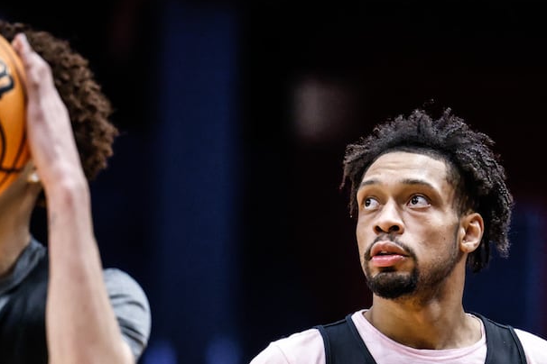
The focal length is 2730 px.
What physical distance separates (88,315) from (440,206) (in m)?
1.60

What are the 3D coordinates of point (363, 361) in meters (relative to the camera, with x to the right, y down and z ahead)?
(0.23, 0.47, 7.10)

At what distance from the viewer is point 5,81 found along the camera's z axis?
633 cm

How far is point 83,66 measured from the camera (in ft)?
24.7

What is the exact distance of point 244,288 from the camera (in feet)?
94.2

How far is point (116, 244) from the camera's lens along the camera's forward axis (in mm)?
27726

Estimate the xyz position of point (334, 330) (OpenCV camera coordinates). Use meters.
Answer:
(0.16, 0.39, 7.25)

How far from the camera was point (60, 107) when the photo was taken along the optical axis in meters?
6.41

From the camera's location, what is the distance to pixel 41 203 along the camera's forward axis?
7.29 metres

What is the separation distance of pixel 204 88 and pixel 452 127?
14.3 m

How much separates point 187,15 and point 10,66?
15.7 m

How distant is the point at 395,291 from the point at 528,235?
2281 centimetres

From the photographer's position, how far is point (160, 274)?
21.7 meters

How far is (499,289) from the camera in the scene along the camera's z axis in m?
28.7

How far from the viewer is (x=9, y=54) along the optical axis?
6.47 m

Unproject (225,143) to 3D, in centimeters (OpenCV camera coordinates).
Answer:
(-39, -31, 2193)

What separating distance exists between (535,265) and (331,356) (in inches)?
890
